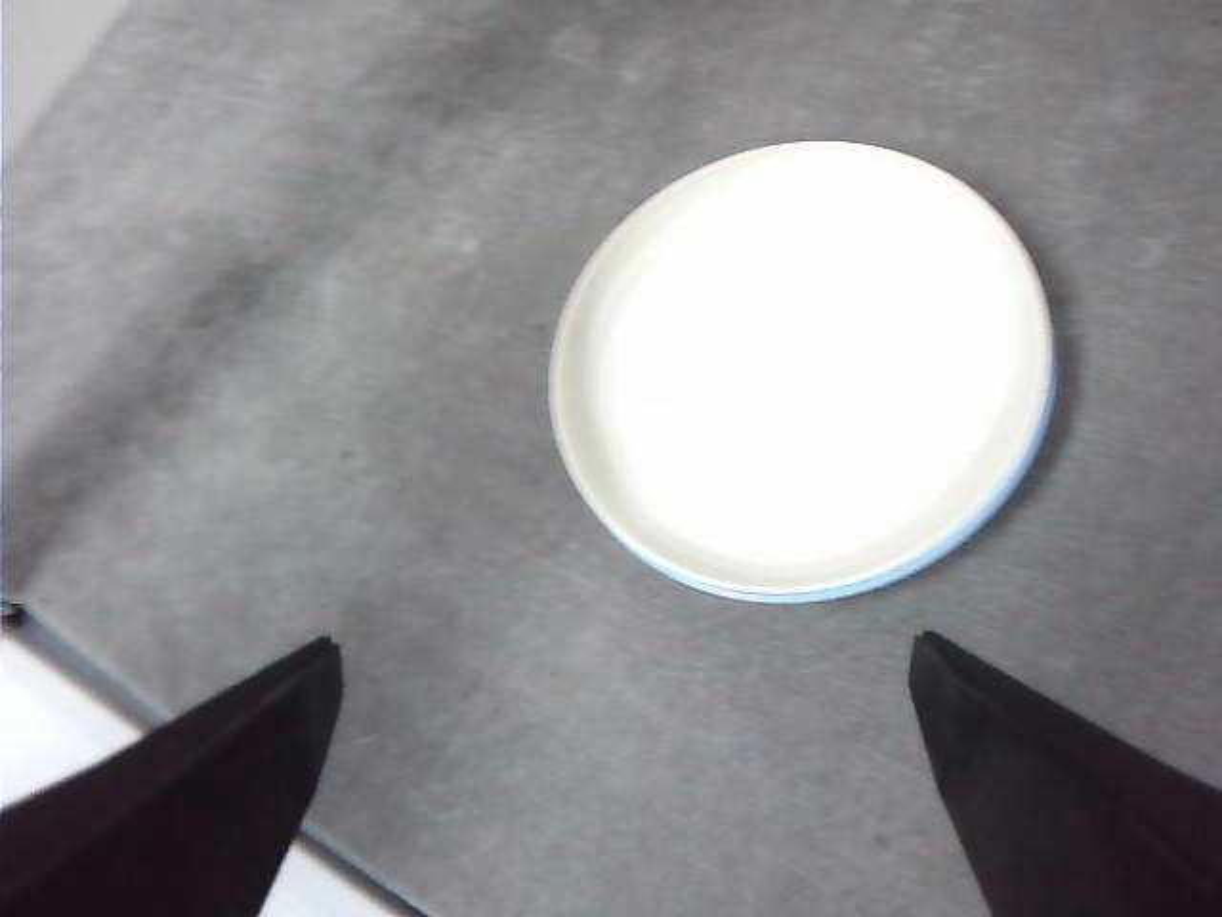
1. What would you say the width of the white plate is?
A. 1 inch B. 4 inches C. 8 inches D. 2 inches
C.
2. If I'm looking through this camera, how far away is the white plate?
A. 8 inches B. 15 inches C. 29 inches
B.
